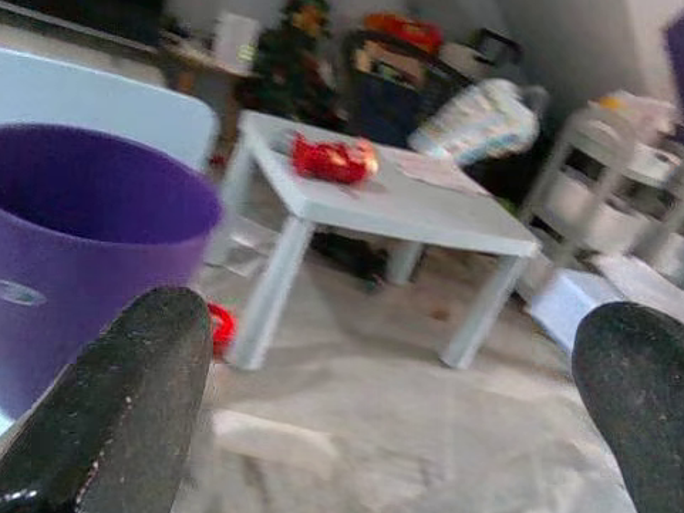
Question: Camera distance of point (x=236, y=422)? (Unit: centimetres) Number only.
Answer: 119.9

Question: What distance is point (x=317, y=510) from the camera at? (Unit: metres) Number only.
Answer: 1.081

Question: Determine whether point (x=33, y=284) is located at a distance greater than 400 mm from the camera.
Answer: Yes

